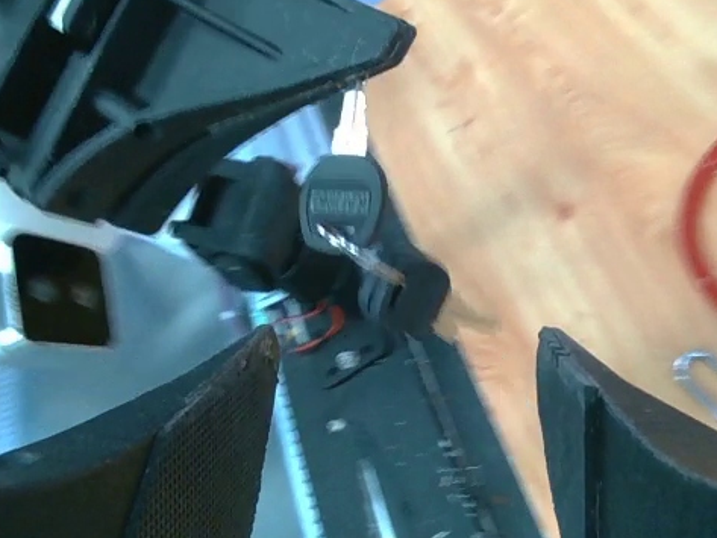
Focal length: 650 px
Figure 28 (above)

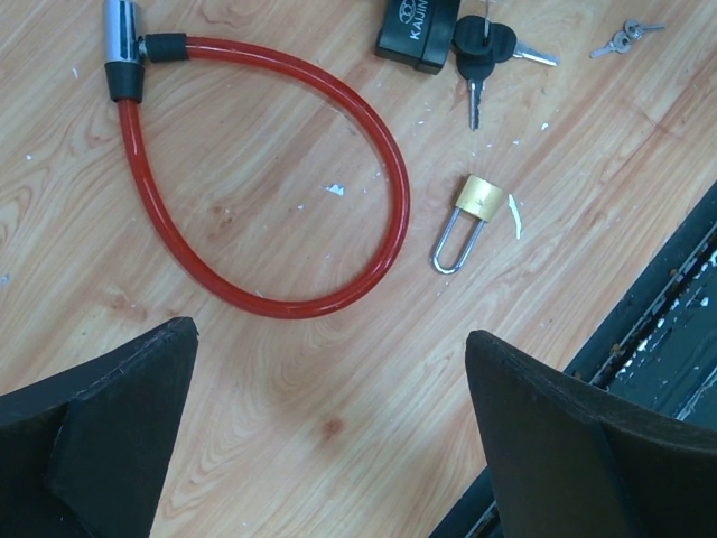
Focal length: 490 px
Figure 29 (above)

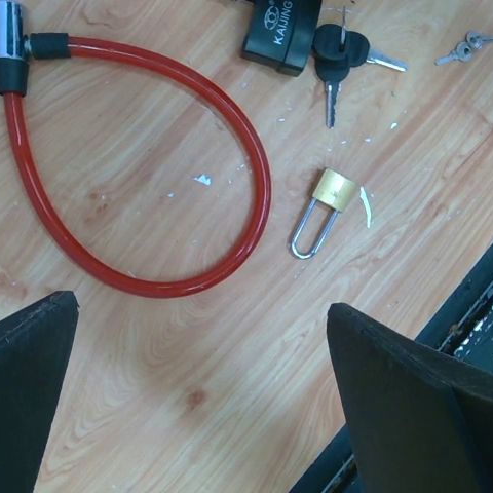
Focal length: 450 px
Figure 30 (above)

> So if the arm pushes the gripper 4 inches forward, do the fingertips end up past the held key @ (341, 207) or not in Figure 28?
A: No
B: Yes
B
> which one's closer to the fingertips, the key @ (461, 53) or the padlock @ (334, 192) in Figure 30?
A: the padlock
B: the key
A
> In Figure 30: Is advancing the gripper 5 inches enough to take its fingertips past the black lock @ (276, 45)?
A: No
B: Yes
A
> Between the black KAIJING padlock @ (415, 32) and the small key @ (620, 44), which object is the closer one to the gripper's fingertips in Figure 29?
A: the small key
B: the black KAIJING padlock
B
